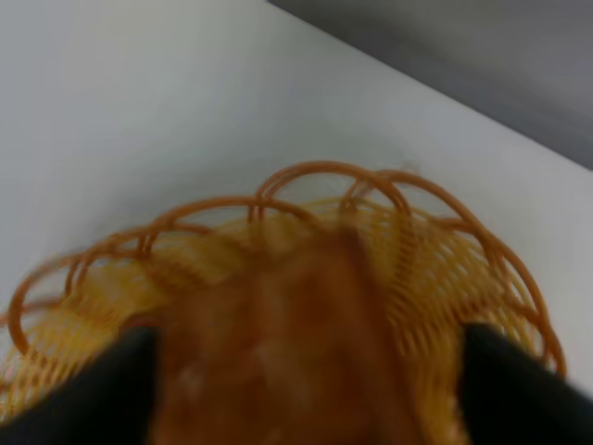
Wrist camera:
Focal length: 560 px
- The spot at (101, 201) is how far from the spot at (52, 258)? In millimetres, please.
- About 27 millimetres.
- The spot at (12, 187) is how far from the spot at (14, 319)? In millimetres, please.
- About 54 millimetres.
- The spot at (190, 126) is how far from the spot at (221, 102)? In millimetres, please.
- About 16 millimetres.
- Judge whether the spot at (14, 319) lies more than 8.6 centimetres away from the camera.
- Yes.
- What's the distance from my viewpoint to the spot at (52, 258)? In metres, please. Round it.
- About 0.21 metres.
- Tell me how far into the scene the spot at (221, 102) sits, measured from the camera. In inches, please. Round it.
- About 9 inches.
